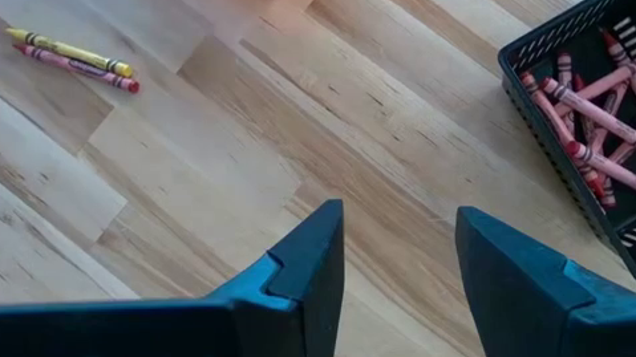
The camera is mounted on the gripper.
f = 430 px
distance, fingertips to the red crayon at (550, 86): 20.5 centimetres
L/R of the yellow crayon at (24, 36) w.r.t. gripper: left
remaining stroke from the jaw tips to the yellow crayon at (24, 36): 21.1 centimetres
